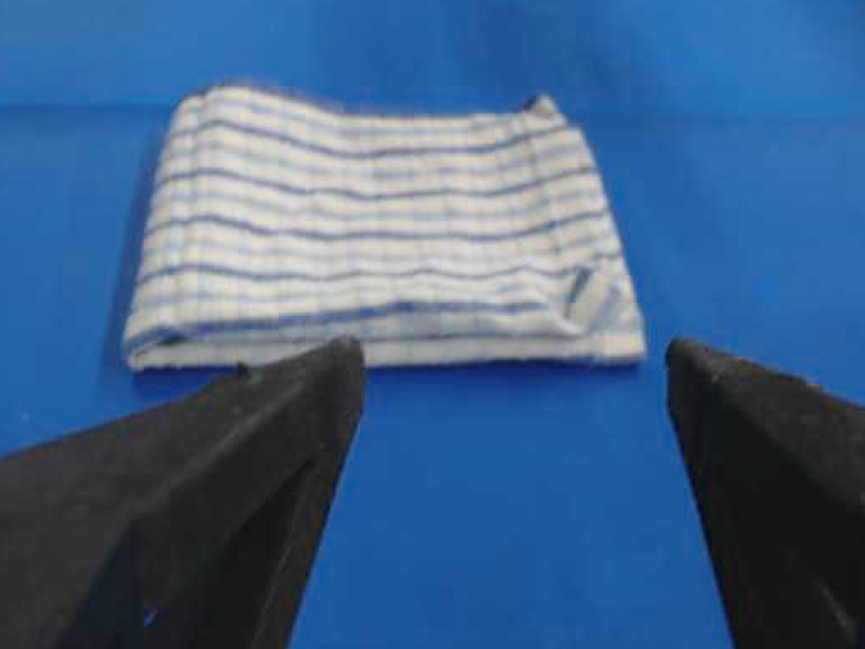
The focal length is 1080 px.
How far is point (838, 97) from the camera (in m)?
0.55
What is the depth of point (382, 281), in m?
0.40
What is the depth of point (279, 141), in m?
0.45
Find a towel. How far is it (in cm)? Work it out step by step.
Position in the image: (384, 232)
Opposite edges: (144, 229), (614, 223)
Apparent size = √((614 − 144)² + (229 − 223)²) = 470 px
Real size ≈ 18.5 cm
Depth = focal length × real size / apparent size = 1080 × 18.5 / 470 = 42.5 cm
